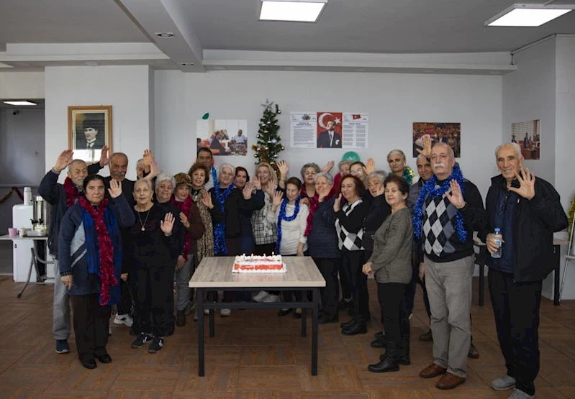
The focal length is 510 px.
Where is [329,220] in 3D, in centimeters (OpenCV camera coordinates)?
(42, 21, 502)

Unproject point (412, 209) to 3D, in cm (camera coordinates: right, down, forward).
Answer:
(113, 9, 458)

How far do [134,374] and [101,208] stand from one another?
1354 mm

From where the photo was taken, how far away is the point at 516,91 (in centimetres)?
748

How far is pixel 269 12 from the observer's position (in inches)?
199

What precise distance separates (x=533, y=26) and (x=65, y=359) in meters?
6.00

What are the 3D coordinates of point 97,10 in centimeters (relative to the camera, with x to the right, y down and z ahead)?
(-205, -204, 548)

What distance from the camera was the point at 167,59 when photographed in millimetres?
6875

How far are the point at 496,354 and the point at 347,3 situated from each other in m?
3.71

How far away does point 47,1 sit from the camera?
5242 millimetres

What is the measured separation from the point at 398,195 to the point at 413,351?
1.49 meters

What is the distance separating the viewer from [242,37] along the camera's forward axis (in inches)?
262

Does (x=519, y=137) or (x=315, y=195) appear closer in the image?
(x=315, y=195)

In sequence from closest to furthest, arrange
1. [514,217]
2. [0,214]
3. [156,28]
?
[514,217] < [156,28] < [0,214]

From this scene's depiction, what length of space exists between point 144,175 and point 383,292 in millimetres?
2957

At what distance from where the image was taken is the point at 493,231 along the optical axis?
3541 millimetres

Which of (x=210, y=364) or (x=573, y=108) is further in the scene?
(x=573, y=108)

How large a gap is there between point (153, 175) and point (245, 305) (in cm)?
171

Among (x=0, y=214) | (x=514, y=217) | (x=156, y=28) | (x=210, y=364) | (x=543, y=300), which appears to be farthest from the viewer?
(x=0, y=214)

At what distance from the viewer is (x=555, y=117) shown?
6.44 metres

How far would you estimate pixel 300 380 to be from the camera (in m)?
3.85

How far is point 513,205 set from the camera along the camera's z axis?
338cm

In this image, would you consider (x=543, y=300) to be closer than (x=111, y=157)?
No
